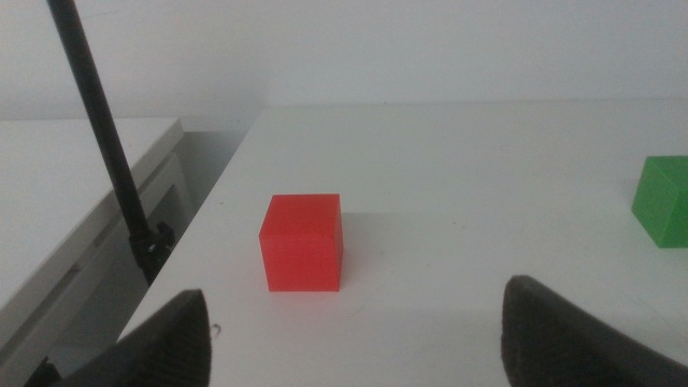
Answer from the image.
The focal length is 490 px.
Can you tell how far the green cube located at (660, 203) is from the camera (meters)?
0.360 m

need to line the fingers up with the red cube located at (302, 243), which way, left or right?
Left

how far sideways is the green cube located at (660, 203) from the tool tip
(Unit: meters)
Right: 0.229 m

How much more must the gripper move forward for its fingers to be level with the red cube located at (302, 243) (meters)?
0.184 m

